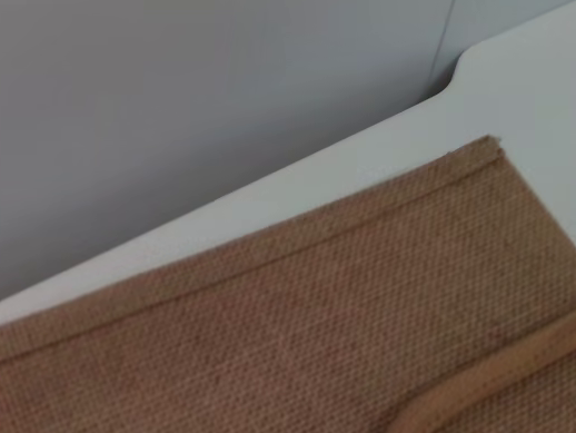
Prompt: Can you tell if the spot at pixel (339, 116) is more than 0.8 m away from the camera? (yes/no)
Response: No.

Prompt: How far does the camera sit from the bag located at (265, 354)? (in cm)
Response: The camera is 27.9 cm from the bag located at (265, 354).

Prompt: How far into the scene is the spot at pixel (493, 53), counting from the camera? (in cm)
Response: About 45.3 cm.

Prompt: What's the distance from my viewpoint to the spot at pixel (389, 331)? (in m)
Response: 0.292 m from the camera.

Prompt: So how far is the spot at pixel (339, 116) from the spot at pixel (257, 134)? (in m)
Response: Just about 0.064 m.

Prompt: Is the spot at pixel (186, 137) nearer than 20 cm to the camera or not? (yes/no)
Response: No.

